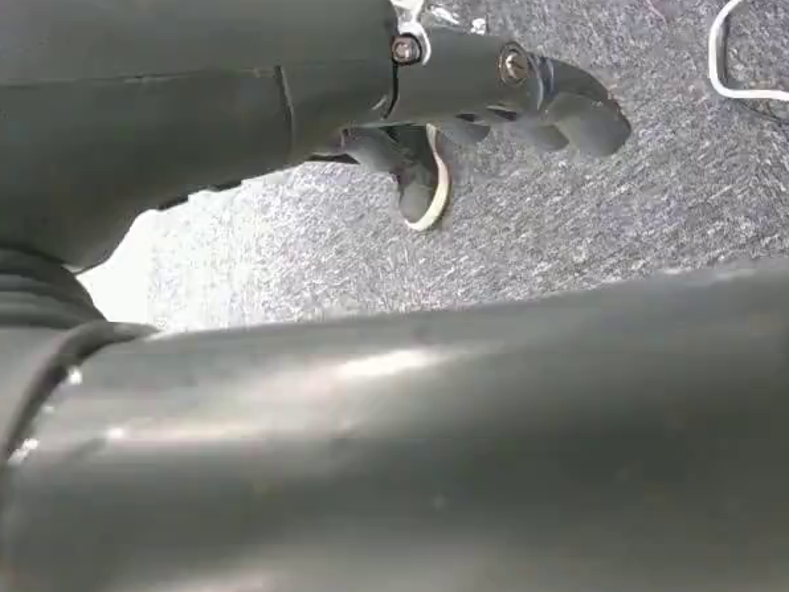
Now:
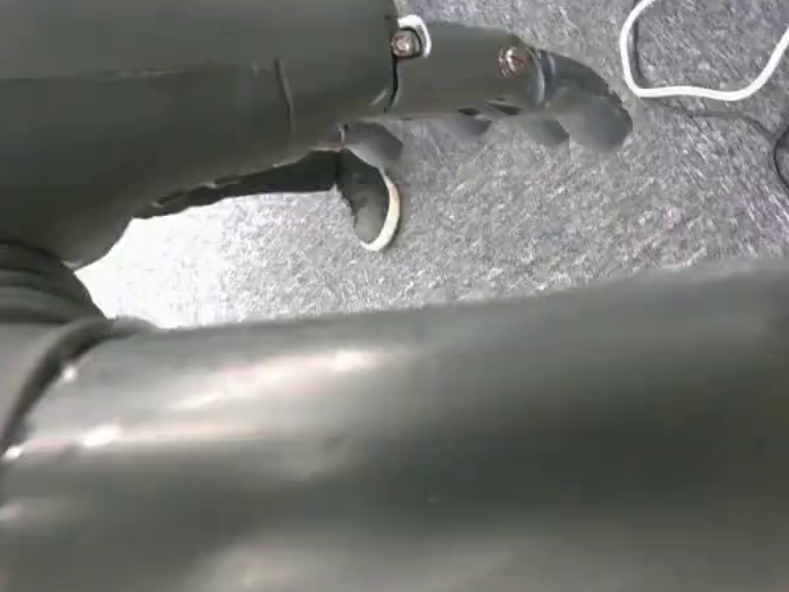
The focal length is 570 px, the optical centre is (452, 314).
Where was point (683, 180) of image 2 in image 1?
[762, 193]
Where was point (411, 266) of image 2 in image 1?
[454, 251]
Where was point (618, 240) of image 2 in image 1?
[682, 249]
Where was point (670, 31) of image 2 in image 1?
[767, 28]
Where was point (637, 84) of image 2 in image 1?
[722, 83]
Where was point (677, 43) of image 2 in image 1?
[773, 41]
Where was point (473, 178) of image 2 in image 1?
[530, 165]
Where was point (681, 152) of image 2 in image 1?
[763, 162]
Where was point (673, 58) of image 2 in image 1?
[766, 59]
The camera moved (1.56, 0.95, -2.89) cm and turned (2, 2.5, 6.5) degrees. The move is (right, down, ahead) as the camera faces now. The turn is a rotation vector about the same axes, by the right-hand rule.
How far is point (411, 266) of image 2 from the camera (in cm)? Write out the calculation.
Same point in image 1: (454, 251)
Lens distortion: small
Without the rotation = (454, 251) rotated by (-2, -2.5, -6.5) degrees = (423, 273)
Disparity in x = 423 - 411 = 12 px
Pixels from centre = 423 - 452 = -29 px
Depth = (focal length · move right - pixels from centre · move ahead) / disparity = (570 · 1.56 - (-29) · (-2.89)) / 12 = (889.2 - 83.81) / 12 = 805.39 / 12 = 67.1 cm
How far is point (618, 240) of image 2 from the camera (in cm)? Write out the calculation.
Same point in image 1: (682, 249)
Lens distortion: small
Without the rotation = (682, 249) rotated by (-2, -2.5, -6.5) degrees = (645, 246)
Disparity in x = 645 - 618 = 27 px
Pixels from centre = 645 - 452 = 193 px
Depth = (focal length · move right - pixels from centre · move ahead) / disparity = (570 · 1.56 - 193 · (-2.89)) / 27 = (889.2 - (-557.77)) / 27 = 1446.97 / 27 = 53.6 cm
